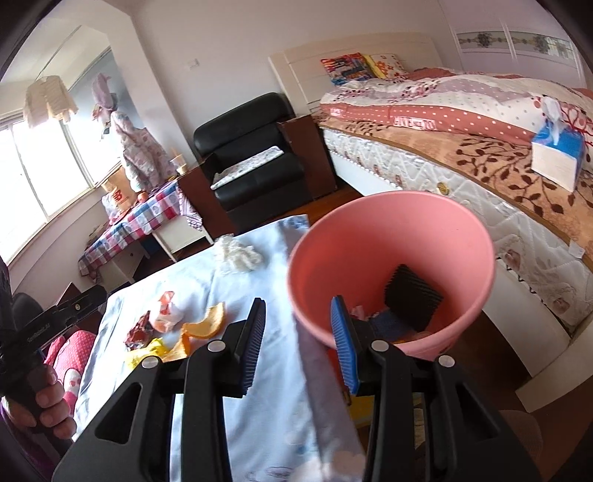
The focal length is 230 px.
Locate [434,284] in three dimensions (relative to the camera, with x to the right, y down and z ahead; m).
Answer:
(0.221, 0.065, 0.318)

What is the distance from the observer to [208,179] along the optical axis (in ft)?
4.28

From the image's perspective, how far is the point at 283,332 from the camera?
0.761 ft

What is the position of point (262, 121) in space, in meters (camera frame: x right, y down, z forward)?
(-0.279, -0.973, 1.616)

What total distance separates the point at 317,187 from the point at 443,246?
1234 millimetres

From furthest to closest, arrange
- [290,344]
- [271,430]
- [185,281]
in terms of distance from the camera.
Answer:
[185,281] → [290,344] → [271,430]

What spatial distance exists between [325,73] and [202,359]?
205.1 cm

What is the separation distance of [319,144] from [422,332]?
124.0 centimetres

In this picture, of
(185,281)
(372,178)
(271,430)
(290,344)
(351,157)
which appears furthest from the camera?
(351,157)

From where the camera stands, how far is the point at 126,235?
1359 mm

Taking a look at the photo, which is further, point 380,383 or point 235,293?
point 235,293

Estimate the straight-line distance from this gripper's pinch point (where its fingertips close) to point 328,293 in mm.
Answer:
185

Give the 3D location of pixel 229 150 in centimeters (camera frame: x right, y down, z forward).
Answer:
(-53.5, -73.9, 163.4)

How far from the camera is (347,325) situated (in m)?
0.09

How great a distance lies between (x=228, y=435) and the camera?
153 mm

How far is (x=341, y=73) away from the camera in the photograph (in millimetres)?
1451

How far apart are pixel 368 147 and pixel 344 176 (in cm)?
48.5

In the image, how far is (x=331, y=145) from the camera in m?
1.24

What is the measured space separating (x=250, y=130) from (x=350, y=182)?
95.0 cm

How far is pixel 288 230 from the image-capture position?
367 millimetres

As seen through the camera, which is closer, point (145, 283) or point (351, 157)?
point (145, 283)

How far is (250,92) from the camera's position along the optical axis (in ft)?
5.33

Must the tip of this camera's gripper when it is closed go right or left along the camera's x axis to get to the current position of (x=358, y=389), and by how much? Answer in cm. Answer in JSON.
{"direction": "right", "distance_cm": 2.0}

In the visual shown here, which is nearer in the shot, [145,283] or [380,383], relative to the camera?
[380,383]

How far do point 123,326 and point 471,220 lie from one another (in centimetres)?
61.8

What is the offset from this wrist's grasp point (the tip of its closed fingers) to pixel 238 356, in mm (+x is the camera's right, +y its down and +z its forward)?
(-23, 4, -55)

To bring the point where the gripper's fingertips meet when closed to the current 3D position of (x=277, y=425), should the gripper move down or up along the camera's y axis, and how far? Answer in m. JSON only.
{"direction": "down", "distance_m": 0.118}
